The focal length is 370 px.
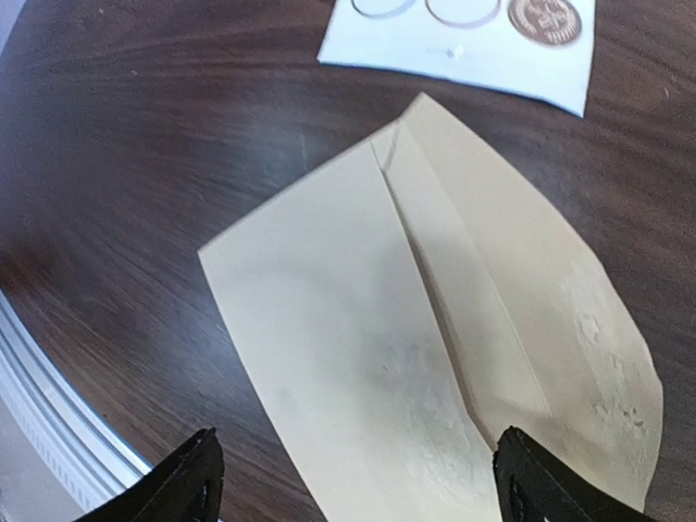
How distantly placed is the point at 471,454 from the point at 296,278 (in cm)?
10.1

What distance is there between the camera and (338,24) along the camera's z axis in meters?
0.146

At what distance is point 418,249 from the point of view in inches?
5.32

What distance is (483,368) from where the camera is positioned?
4.99 inches

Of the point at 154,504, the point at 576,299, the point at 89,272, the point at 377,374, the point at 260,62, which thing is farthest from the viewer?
the point at 89,272

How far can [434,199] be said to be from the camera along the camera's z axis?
13.3 centimetres

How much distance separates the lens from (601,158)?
11.3cm

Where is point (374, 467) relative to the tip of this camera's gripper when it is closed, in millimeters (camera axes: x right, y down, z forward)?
(7, 33, 46)

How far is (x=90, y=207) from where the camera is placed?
0.199 m

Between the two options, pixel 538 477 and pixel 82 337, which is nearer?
pixel 538 477

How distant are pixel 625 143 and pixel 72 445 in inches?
15.67

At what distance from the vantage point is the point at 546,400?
11.9 cm

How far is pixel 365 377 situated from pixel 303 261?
0.053 m

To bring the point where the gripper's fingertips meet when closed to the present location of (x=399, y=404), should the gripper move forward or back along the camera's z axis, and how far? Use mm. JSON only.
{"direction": "forward", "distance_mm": 44}

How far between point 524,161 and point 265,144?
10.9 centimetres

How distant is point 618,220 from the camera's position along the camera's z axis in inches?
4.40

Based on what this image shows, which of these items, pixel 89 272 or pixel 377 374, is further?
pixel 89 272

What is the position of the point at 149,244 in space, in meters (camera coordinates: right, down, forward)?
(-0.110, -0.008, 0.179)

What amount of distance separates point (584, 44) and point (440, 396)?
0.154m

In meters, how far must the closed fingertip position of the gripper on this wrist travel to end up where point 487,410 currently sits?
0.059

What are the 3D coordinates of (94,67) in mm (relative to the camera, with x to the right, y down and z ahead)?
(-201, -148, 210)

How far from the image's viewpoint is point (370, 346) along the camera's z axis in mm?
140

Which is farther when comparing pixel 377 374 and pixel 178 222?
pixel 178 222

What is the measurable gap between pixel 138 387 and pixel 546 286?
0.215 m

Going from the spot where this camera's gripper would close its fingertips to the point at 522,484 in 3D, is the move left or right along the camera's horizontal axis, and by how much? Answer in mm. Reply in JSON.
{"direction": "right", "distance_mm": 41}

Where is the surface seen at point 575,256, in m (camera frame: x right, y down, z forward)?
(0.080, -0.001, 0.117)

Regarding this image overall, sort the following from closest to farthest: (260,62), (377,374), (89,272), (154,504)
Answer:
(154,504), (377,374), (260,62), (89,272)
